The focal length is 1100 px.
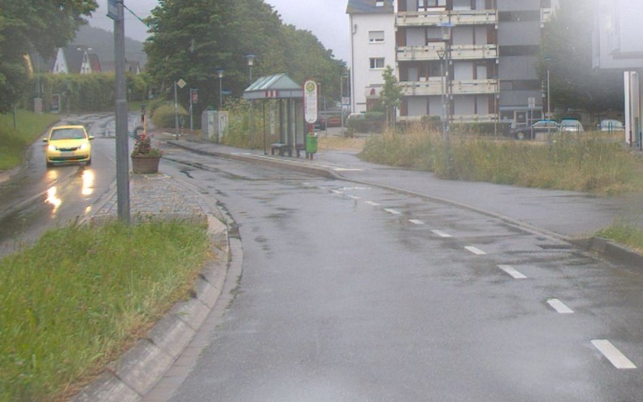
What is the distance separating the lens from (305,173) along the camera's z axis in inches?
1370

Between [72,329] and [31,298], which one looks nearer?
[72,329]

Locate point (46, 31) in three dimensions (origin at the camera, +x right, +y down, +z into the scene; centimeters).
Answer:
(-1264, -753, 5243)

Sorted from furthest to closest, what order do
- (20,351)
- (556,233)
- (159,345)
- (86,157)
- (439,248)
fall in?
(86,157) → (556,233) → (439,248) → (159,345) → (20,351)

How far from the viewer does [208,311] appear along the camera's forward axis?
30.4 feet

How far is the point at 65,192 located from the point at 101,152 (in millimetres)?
1988

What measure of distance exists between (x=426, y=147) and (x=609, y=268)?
24390 mm

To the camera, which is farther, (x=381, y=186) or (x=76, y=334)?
(x=381, y=186)

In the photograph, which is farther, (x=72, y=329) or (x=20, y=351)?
(x=72, y=329)

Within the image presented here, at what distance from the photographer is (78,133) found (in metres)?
45.6

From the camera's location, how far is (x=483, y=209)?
1865 cm

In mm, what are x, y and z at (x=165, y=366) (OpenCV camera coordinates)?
(-964, 982, 7167)

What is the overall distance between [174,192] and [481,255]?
14.7 m

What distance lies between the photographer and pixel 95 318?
23.3ft

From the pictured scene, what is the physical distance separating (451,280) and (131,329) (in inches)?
161

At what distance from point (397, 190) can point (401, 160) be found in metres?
12.0

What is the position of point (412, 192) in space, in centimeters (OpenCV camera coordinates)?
(199, -17, 2412)

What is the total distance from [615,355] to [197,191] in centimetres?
1990

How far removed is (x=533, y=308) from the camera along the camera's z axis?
29.5 ft

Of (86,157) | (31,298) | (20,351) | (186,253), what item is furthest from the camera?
(86,157)

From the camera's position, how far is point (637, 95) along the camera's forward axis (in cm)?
4893

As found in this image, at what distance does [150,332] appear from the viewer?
7.64m

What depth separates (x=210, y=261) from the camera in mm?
11141
